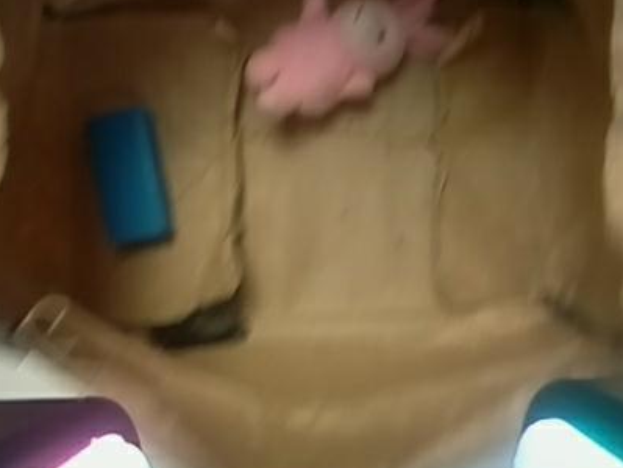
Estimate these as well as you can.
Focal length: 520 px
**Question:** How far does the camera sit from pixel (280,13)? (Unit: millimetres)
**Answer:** approximately 263mm

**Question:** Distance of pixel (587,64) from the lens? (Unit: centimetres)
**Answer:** approximately 24.5cm

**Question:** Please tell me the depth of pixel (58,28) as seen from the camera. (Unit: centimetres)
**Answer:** approximately 25.8cm

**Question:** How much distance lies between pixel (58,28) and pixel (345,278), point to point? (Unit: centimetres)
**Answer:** approximately 19.4cm

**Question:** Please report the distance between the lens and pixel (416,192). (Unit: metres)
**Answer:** approximately 0.269m

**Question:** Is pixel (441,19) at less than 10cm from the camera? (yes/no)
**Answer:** no

